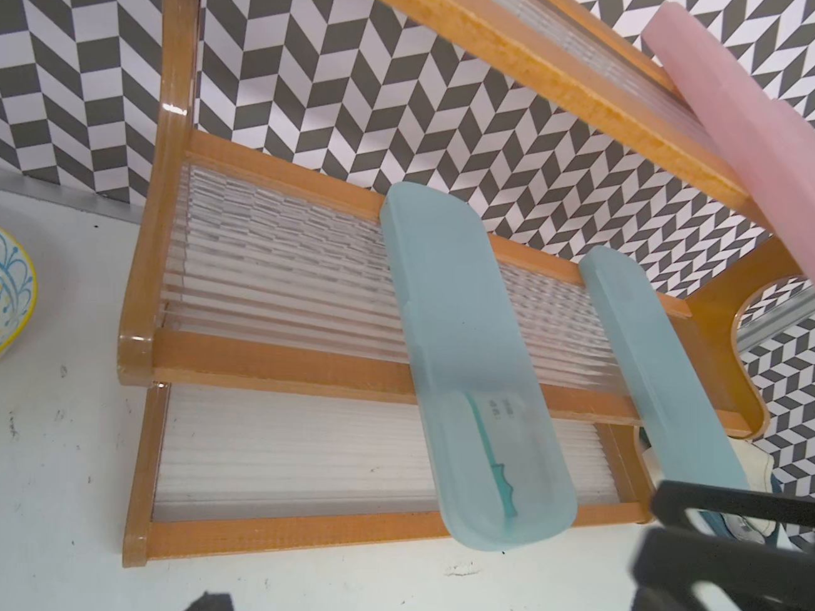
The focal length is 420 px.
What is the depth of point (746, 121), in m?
0.202
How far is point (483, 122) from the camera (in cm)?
37.9
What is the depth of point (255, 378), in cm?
18.2
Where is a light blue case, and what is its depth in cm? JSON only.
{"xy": [503, 484], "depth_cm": 19.8}
